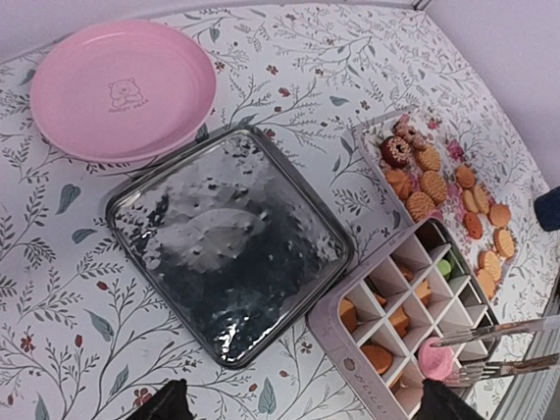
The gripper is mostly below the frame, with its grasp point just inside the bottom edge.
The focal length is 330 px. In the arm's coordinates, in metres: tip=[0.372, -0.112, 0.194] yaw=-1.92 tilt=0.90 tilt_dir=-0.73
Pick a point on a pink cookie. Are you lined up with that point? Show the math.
Pink cookie: at (434, 358)
Spot straight below the gripper: (207, 369)
Offset right in the image ≈ 0.212 m
Offset up in the image ≈ 0.006 m
Image right, in the arm's axes = (cos(yaw), sin(yaw)) = (cos(-1.92), sin(-1.92)) = (-0.342, -0.940)
Image up, in the arm's axes = (-sin(yaw), cos(yaw)) = (0.940, -0.342)
Move = offset right × image right + offset up × image up = 0.212 × (-0.342, -0.940) + 0.006 × (0.940, -0.342) = (-0.067, -0.201) m
New position = tip + move = (0.372, -0.112) + (-0.067, -0.201) = (0.305, -0.313) m
Distance to move = √((-0.067)² + (-0.201)²) = 0.212 m
Lined up (within 0.02 m)? 0.212 ≥ 0.02, so no
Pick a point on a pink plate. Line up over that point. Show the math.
Pink plate: at (123, 92)
Spot straight below the gripper: (207, 369)
Offset right in the image ≈ -0.124 m
Offset up in the image ≈ 0.257 m
Image right, in the arm's axes = (cos(yaw), sin(yaw)) = (cos(-1.92), sin(-1.92)) = (-0.342, -0.940)
Image up, in the arm's axes = (-sin(yaw), cos(yaw)) = (0.940, -0.342)
Move = offset right × image right + offset up × image up = -0.124 × (-0.342, -0.940) + 0.257 × (0.940, -0.342) = (0.284, 0.029) m
New position = tip + move = (0.372, -0.112) + (0.284, 0.029) = (0.656, -0.083) m
Distance to move = √(0.284² + 0.029²) = 0.285 m
Lined up already (within 0.02 m)? 0.285 ≥ 0.02, so no
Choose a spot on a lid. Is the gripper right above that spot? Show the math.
Lid: at (225, 228)
Spot straight below the gripper: (207, 369)
Offset right in the image ≈ 0.006 m
Offset up in the image ≈ 0.127 m
Image right, in the arm's axes = (cos(yaw), sin(yaw)) = (cos(-1.92), sin(-1.92)) = (-0.342, -0.940)
Image up, in the arm's axes = (-sin(yaw), cos(yaw)) = (0.940, -0.342)
Move = offset right × image right + offset up × image up = 0.006 × (-0.342, -0.940) + 0.127 × (0.940, -0.342) = (0.117, -0.049) m
New position = tip + move = (0.372, -0.112) + (0.117, -0.049) = (0.489, -0.161) m
Distance to move = √(0.117² + (-0.049)²) = 0.127 m
Lined up (within 0.02 m)? 0.127 ≥ 0.02, so no
